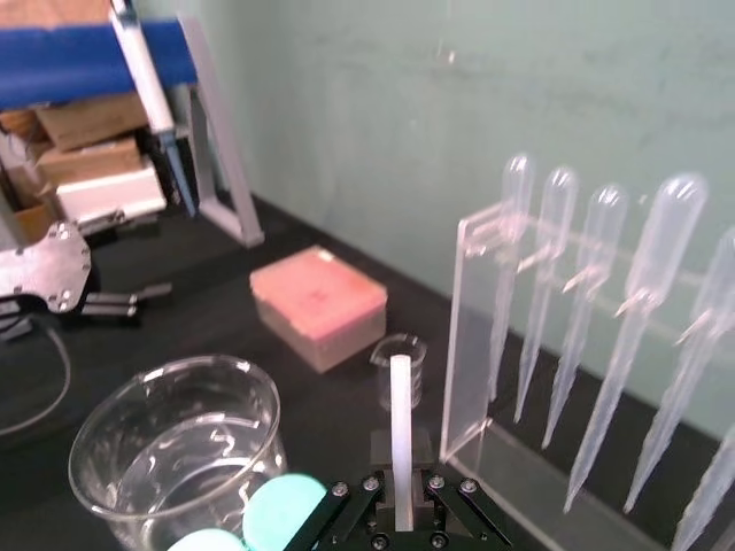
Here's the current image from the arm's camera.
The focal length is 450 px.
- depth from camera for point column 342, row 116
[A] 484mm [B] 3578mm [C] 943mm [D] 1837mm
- C
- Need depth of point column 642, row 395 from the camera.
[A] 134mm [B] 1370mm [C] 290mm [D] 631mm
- D
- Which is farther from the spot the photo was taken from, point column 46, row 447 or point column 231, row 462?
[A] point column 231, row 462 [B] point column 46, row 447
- B
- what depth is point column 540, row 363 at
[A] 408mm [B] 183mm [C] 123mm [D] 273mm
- A
